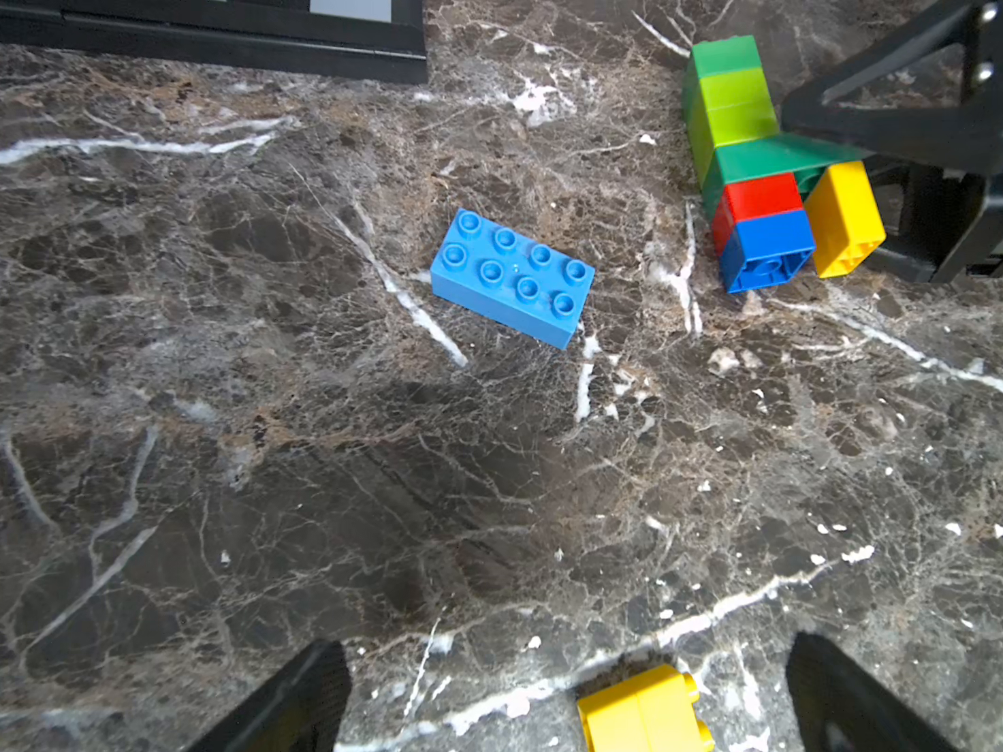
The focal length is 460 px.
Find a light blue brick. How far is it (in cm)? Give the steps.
Pixel: (512, 276)
Edges: (439, 247), (582, 309)
Apparent size = √((582 - 439)² + (309 - 247)²) = 156 px
Actual size ≈ 6.2 cm
Distance = focal length × actual size / apparent size = 460 × 6.2 / 156 = 18.3 cm
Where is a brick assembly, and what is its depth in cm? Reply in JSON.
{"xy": [738, 120], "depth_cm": 22.6}
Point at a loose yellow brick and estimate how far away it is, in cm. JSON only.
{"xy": [643, 737], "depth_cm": 16.0}
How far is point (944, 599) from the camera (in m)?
0.214
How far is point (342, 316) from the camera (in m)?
0.193
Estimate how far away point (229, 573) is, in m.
0.161
